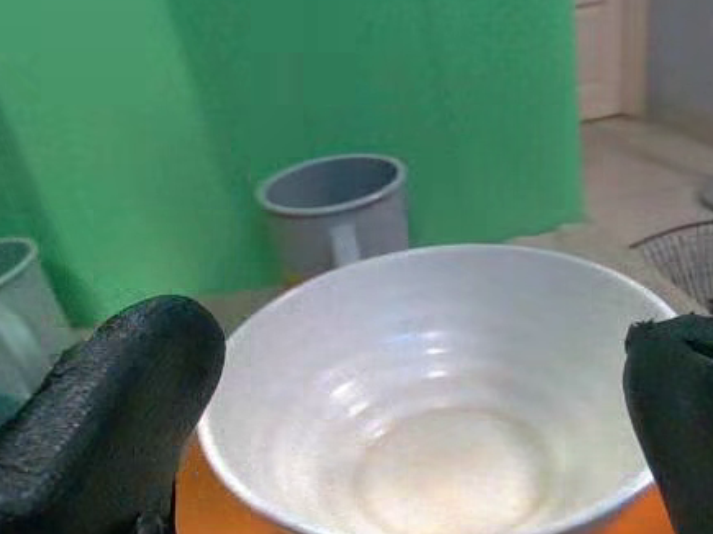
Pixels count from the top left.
- What's the depth of the bowl located at (440, 405) in this frame? A rough figure will do. If it isn't there, say "None".
- 273 mm.
